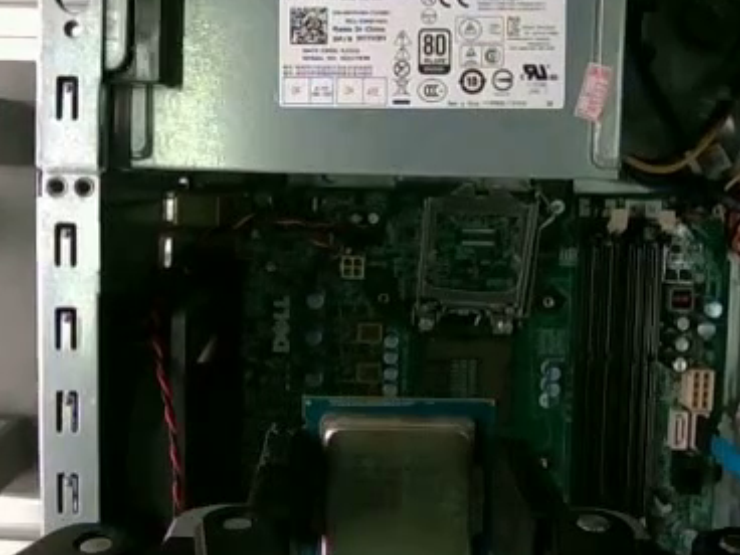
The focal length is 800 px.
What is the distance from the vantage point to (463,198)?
13.72 inches

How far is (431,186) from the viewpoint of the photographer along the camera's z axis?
1.183 feet

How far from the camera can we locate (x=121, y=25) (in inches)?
7.85

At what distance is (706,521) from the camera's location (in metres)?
0.376

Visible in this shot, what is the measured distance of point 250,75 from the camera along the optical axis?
213mm

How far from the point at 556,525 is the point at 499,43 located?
0.447 feet

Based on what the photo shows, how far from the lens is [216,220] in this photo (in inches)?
13.62

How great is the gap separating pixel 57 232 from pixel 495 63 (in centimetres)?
12.4

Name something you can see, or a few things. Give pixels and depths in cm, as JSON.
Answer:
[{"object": "cpu", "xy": [395, 497], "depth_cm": 15.7}, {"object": "grey power-supply box", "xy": [391, 25], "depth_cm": 21.1}]

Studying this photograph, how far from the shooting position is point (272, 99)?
21.4cm

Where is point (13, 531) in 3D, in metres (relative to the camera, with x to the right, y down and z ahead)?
(-0.175, 0.124, 0.398)

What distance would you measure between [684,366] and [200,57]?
25.5cm

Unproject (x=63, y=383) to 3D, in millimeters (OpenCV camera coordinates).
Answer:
(-81, 28, 211)

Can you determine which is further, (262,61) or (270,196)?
(270,196)

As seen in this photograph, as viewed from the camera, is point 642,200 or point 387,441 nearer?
point 387,441

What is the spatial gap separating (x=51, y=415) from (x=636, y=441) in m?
0.260

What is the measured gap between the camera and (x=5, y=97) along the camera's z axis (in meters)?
0.366

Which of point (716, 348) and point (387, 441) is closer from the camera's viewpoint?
point (387, 441)
